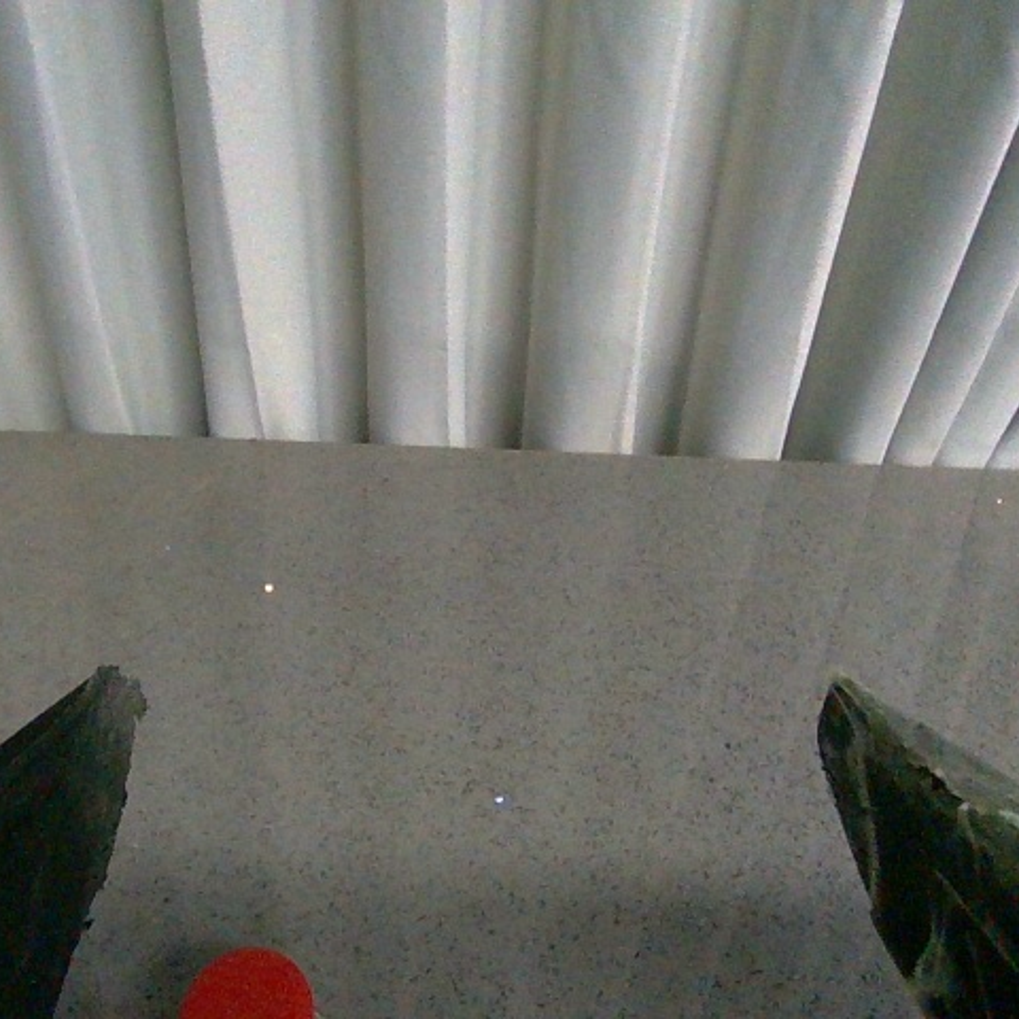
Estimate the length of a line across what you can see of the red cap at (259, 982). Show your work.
True size ≈ 3.4 cm
Edge pixels: (192, 982), (308, 982)
Apparent size = 308 - 192 = 116 px
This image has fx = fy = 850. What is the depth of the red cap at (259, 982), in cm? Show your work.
Distance from the camera = focal length × true size / apparent size = 850 × 3.4 / 116 = 24.9 cm
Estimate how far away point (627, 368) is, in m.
0.65
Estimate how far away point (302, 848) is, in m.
0.36
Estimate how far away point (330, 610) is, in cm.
51.0
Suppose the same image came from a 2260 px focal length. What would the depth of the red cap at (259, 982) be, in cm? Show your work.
Distance from the camera = focal length × true size / apparent size = 2260 × 3.4 / 116 = 66.2 cm
